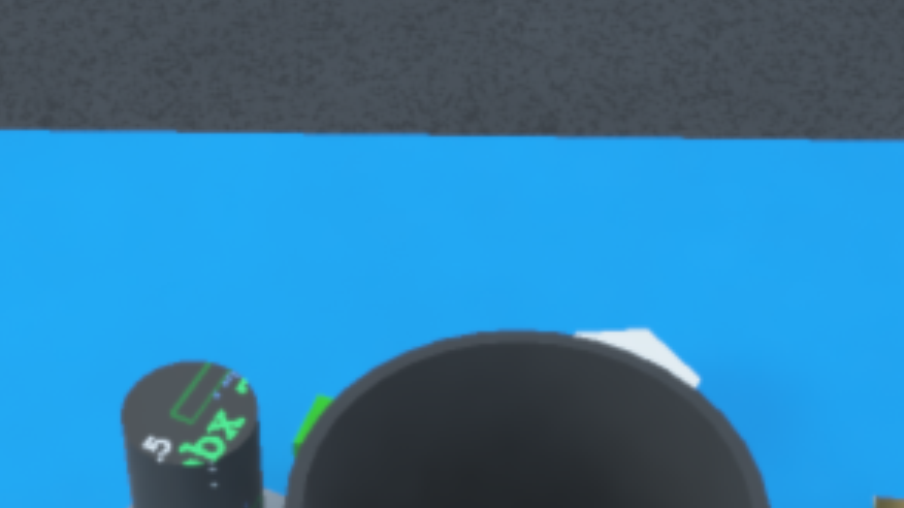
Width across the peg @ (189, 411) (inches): 1
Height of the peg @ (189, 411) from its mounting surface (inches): 2
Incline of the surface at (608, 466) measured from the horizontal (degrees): 83
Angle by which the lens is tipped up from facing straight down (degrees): 45
